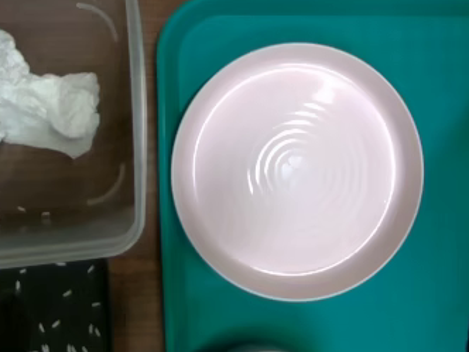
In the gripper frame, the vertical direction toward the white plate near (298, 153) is down.
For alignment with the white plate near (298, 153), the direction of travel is right.
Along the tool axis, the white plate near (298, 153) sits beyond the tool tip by 242 mm.
